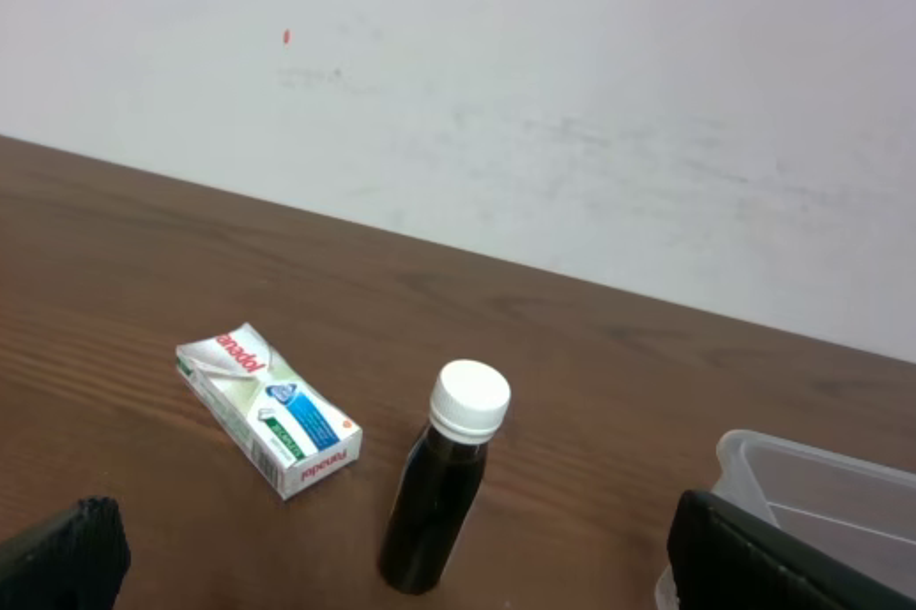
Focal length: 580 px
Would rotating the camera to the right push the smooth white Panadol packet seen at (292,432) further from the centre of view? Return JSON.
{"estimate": "yes"}
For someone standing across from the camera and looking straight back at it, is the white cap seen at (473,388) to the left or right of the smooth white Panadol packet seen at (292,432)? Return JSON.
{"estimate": "left"}
